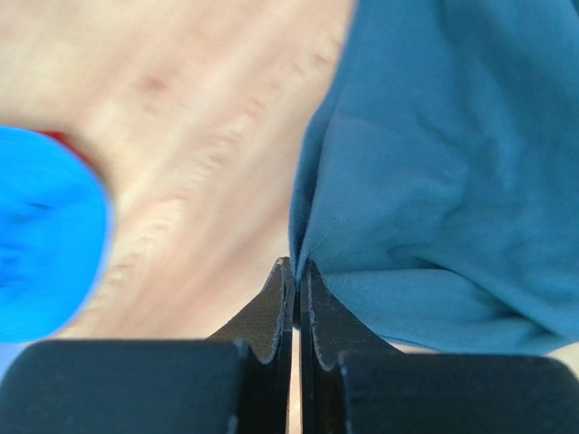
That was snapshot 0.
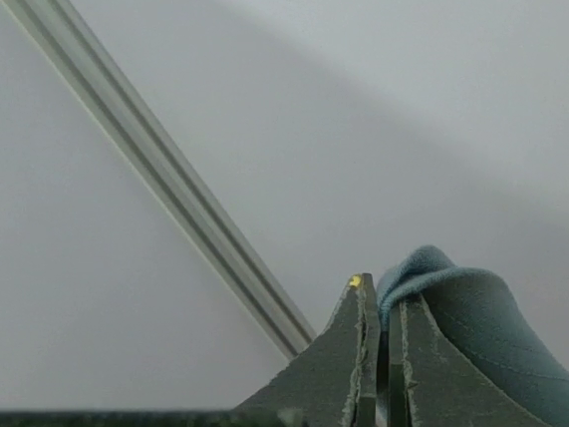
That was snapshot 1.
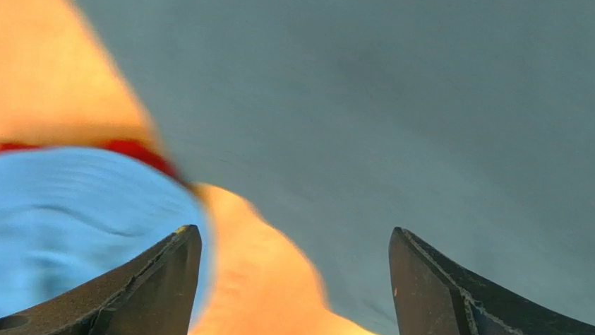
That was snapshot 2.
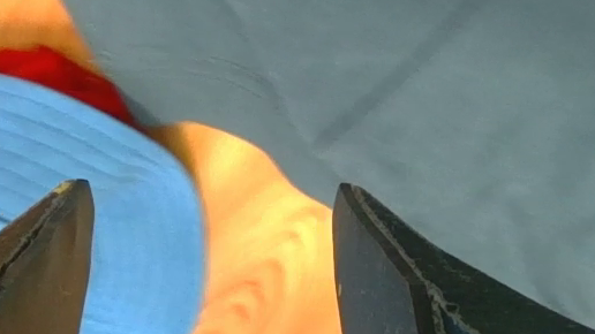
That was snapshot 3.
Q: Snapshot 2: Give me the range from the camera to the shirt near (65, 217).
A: 31.5 cm
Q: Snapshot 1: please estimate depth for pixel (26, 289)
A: 59.9 cm
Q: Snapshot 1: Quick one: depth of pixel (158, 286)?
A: 64.4 cm
